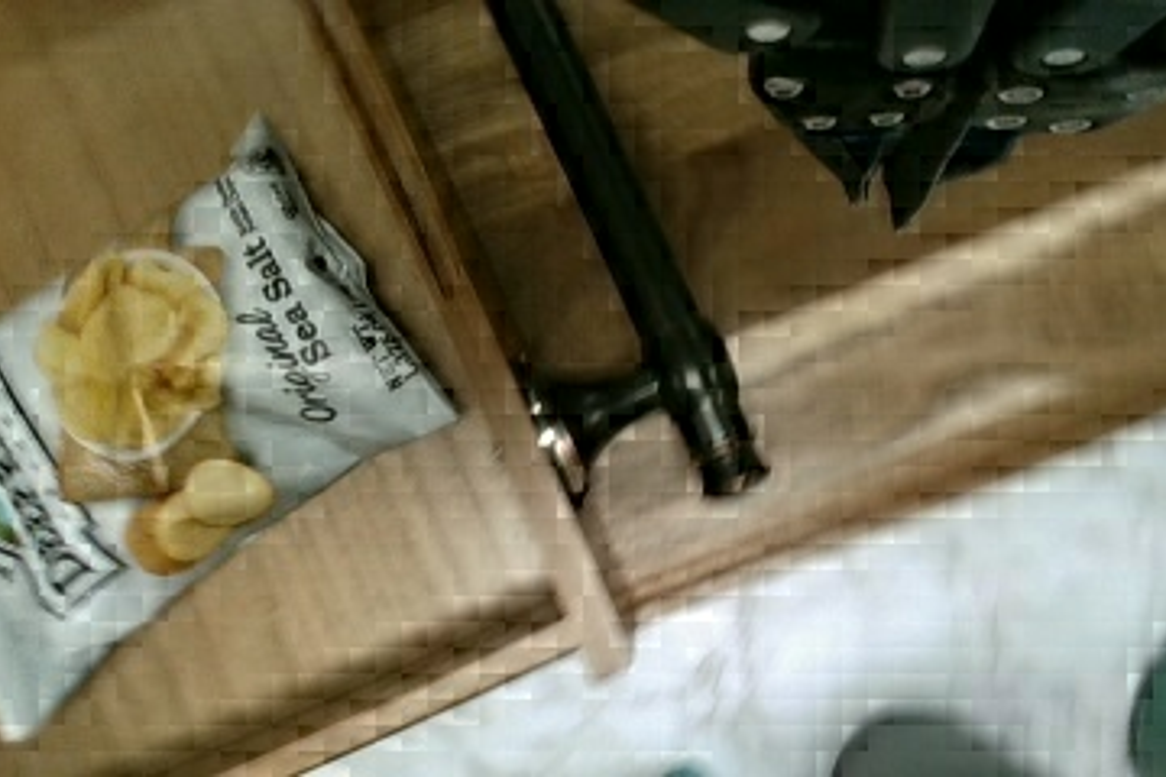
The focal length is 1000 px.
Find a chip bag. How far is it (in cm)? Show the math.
Location: (208, 373)
Edges: (37, 299), (229, 556)
Size in pixels = sqrt((229 - 37)^2 + (556 - 299)^2) = 321 px
True size ≈ 10.7 cm
Depth = focal length * true size / size in pixels = 1000 * 10.7 / 321 = 33.3 cm
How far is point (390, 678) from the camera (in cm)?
34.6
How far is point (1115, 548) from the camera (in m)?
0.392
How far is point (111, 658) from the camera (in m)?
0.355
